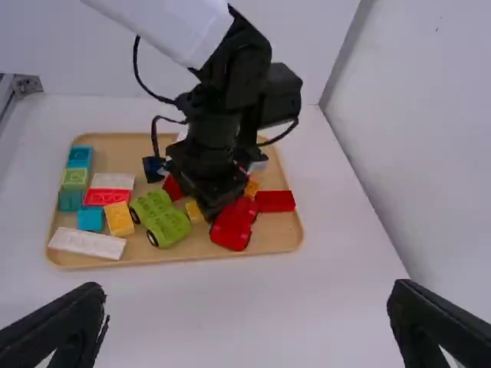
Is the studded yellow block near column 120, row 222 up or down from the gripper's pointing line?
down

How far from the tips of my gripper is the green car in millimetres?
368 millimeters

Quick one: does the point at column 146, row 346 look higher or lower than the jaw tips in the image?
lower

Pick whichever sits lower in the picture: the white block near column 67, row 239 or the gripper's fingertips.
the gripper's fingertips

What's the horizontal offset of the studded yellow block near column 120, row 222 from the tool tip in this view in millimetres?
185 millimeters left

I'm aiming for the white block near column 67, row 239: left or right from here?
left

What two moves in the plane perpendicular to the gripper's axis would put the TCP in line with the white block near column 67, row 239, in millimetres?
250 millimeters left, 172 millimeters down

